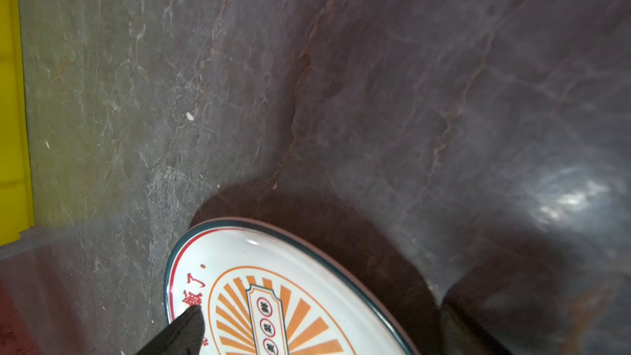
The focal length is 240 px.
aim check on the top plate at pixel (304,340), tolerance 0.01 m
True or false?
False.
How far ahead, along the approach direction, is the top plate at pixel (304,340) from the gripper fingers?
0.5 in.
